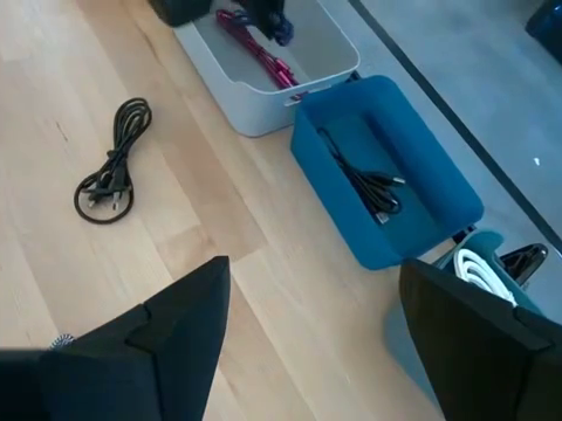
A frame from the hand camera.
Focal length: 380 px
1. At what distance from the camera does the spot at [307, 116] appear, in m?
0.395 metres
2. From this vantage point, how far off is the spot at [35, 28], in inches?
15.6 inches
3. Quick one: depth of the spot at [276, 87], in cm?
44.9 centimetres
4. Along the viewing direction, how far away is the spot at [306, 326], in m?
0.342 metres
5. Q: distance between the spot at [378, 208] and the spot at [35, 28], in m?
0.411 metres
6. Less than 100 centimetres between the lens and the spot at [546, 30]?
no
